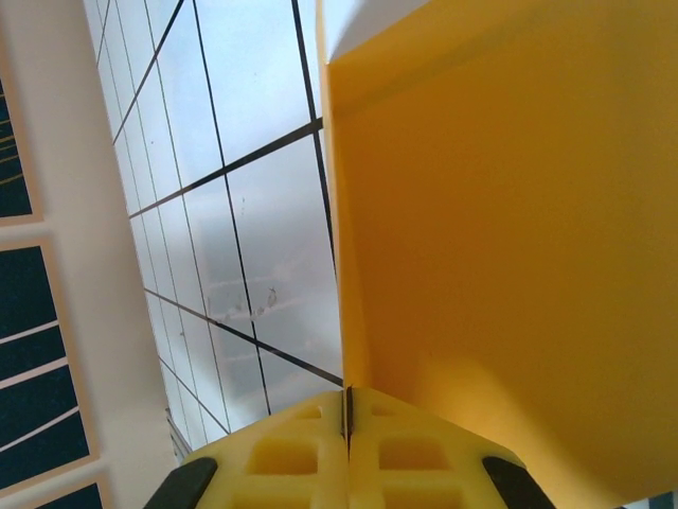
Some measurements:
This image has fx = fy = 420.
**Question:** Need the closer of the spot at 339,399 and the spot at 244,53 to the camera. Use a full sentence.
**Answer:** When the spot at 339,399 and the spot at 244,53 are compared by distance to the camera, the closer is the spot at 339,399.

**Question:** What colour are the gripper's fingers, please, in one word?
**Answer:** Yellow

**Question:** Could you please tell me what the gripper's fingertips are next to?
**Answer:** The gripper's fingertips are next to the edge of a large yellow sheet.

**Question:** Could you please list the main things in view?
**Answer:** Yellow sheet, white surface with dark lines, dark panels, gripper fingers

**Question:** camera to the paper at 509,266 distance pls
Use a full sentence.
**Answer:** From the viewpoint of this photo, the paper at 509,266 is 92 mm away.

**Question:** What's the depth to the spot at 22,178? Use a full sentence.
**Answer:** The distance from the camera to the spot at 22,178 is 549 mm.

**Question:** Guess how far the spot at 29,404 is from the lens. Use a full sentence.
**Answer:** In this image, the depth of the spot at 29,404 is roughly 560 mm.

